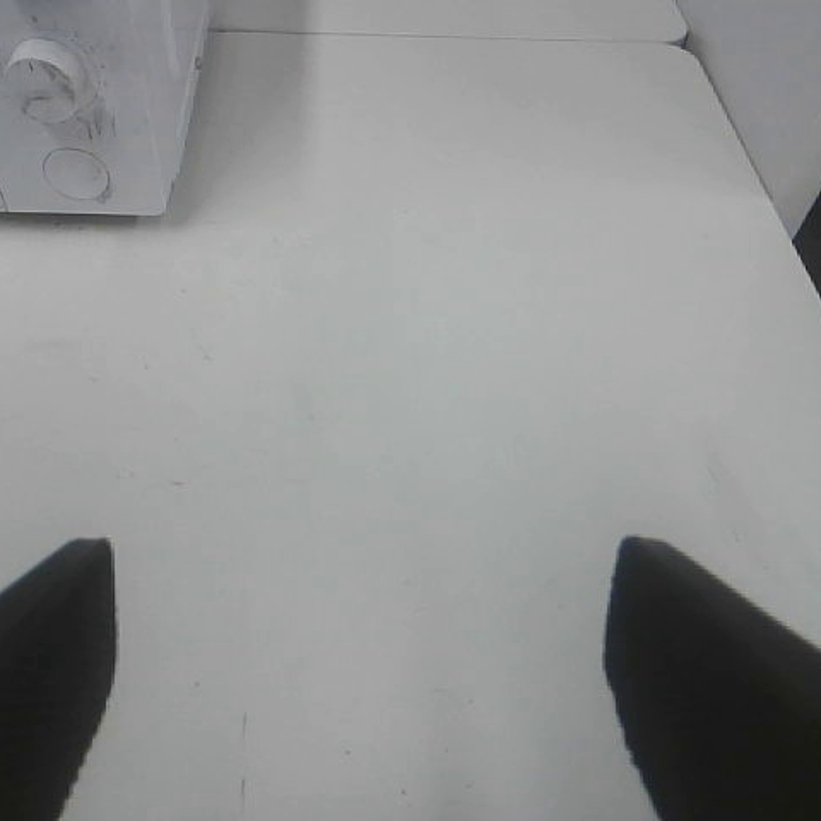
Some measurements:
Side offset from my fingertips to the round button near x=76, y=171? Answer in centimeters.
left: 15.5 centimeters
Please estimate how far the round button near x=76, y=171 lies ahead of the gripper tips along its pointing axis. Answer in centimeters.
39.7 centimeters
